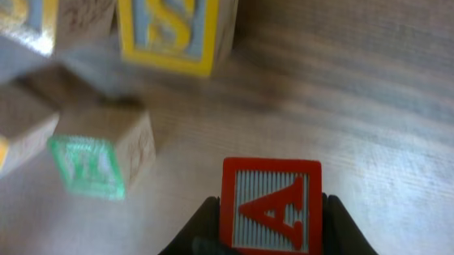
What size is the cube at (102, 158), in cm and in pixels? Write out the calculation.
Real size ≈ 4.5 cm
Edges: (96, 106), (107, 199)
Size in pixels = √((107 − 96)² + (199 − 106)²) = 94 px
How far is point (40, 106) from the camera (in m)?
0.134
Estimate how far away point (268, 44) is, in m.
0.107
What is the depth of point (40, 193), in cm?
17.7
